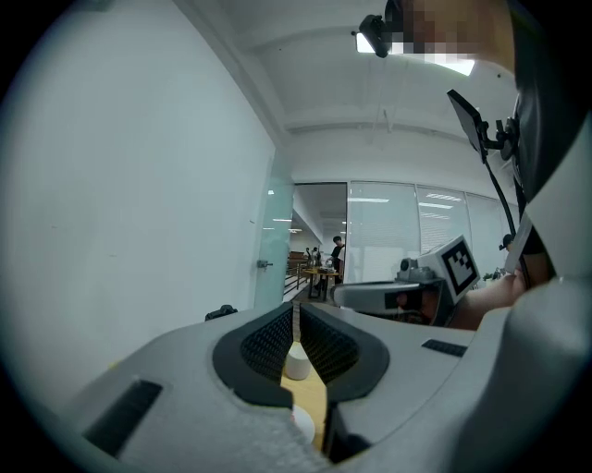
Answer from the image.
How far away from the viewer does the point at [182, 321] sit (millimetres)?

629 mm

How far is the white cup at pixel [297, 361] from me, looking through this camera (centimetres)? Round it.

33 cm

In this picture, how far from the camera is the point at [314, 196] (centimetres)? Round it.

284 cm

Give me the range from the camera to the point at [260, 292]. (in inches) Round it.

55 in

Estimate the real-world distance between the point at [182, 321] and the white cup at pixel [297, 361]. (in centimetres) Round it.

78 cm

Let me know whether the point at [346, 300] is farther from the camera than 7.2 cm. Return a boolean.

true

